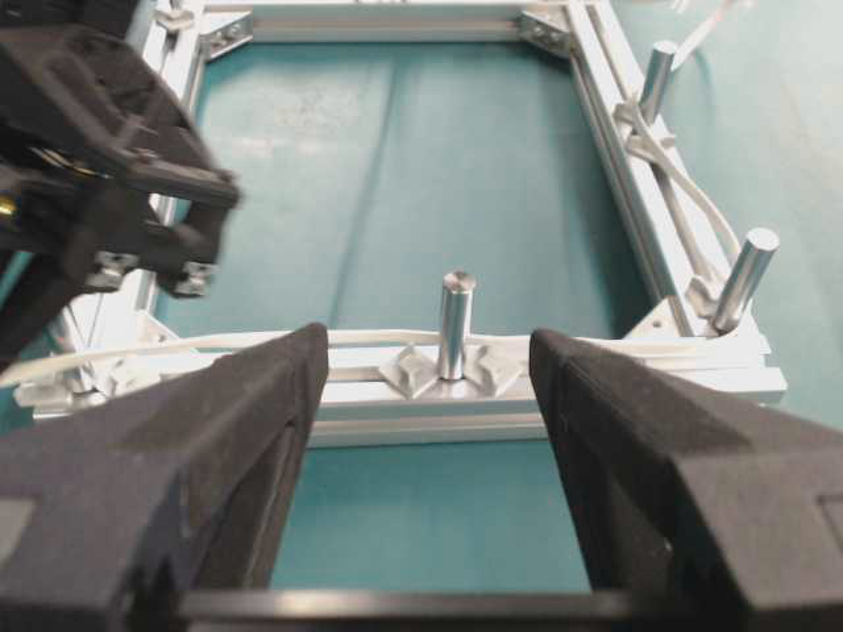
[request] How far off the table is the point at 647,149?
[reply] 2.9 centimeters.
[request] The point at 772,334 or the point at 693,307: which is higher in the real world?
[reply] The point at 693,307.
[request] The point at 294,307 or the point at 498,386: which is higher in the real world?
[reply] The point at 498,386.
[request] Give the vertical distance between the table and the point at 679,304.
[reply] 2.5 centimeters.
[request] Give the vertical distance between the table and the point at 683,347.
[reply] 3.1 centimeters.
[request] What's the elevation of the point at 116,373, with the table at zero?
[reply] 3.5 centimeters.
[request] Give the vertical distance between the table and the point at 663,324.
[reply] 2.2 centimeters.
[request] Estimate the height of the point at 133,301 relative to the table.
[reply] 2.7 centimeters.
